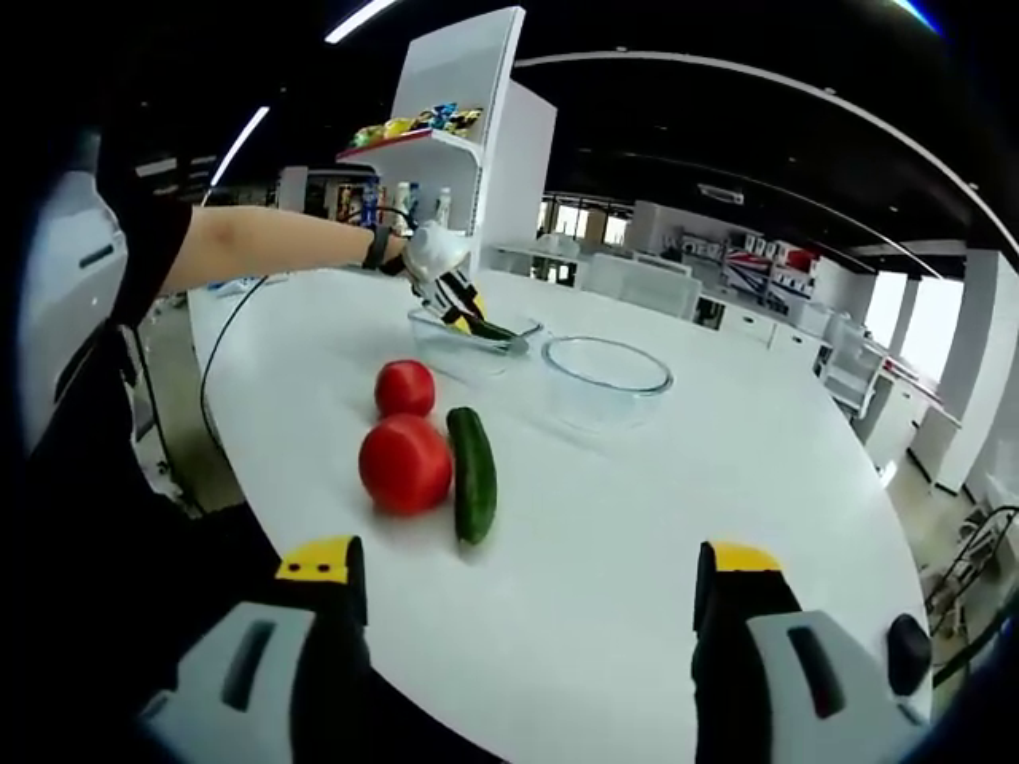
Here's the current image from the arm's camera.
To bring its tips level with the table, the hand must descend 10.8 cm.
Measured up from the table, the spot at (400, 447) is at 6.1 cm.
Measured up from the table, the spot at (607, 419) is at 0.0 cm.
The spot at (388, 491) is 3.4 cm above the table.
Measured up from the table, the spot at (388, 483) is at 4.0 cm.
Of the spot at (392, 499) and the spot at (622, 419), the spot at (622, 419) is lower.
